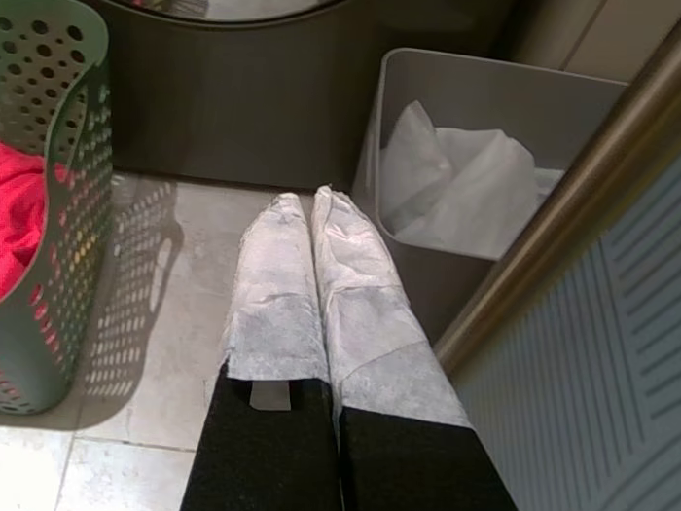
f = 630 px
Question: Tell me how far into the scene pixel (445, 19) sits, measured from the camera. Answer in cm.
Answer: Depth: 70.0 centimetres.

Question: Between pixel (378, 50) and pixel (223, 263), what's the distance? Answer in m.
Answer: Best guess: 0.350 metres.

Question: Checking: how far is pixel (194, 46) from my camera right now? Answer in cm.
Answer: 70.2 centimetres.

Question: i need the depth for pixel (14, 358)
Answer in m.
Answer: The camera is 0.526 metres from pixel (14, 358).

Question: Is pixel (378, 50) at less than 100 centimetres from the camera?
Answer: Yes.

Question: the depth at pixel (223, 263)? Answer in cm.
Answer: I'd say 86.0 centimetres.

